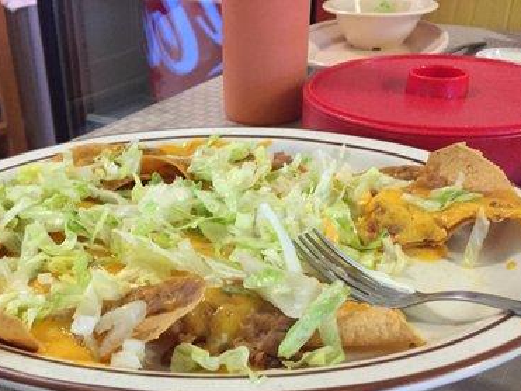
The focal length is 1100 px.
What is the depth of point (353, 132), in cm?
87.3
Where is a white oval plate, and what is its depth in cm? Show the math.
Position in the image: (343, 52)
Opposite edges: (309, 47), (448, 40)
Apparent size = √((448 − 309)² + (47 − 40)²) = 139 px
Actual size ≈ 14.3 cm
Depth = focal length × actual size / apparent size = 1100 × 14.3 / 139 = 113.2 cm
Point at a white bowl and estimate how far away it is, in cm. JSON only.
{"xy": [520, 56], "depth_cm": 109.5}
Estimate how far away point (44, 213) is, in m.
0.776
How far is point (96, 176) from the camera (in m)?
0.828
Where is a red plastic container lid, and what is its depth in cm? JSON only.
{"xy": [440, 94], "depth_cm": 88.2}
